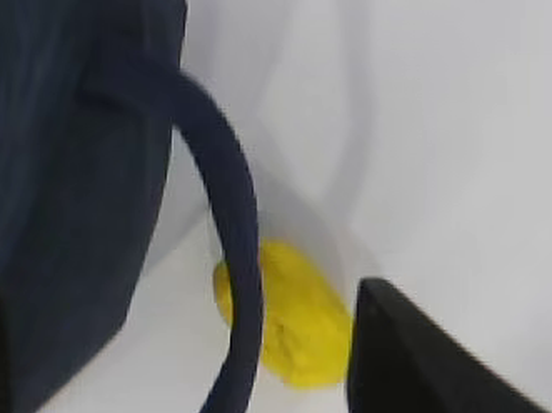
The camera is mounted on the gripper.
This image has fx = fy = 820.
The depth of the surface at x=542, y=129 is 0.391 meters.
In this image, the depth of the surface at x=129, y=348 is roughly 0.376 meters.
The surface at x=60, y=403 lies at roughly 0.374 meters from the camera.
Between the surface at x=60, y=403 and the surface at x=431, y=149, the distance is 0.208 meters.
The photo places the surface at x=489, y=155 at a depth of 0.390 meters.
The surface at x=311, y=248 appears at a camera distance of 0.384 meters.
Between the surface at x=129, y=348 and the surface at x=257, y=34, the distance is 0.162 meters.
